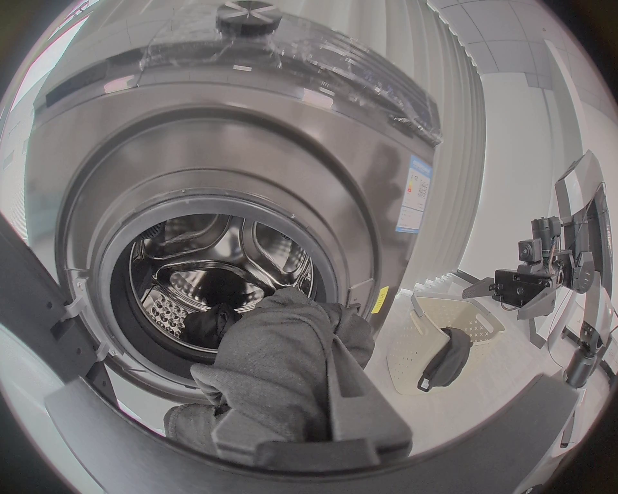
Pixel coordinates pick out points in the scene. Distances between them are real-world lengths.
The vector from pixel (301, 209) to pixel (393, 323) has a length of one hundred centimetres.
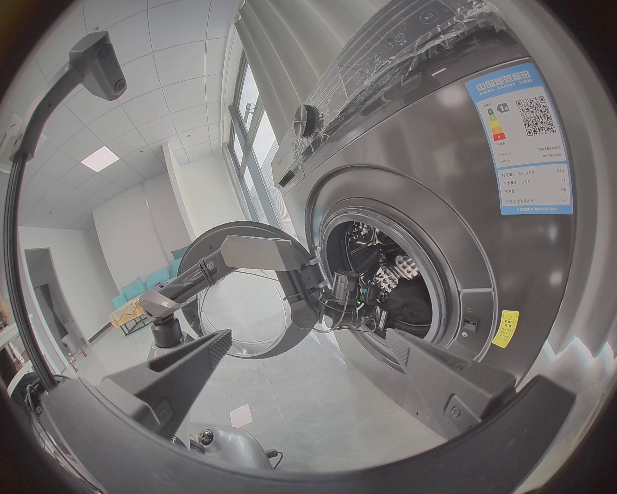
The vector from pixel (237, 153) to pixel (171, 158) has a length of one hundred thirty-six centimetres.
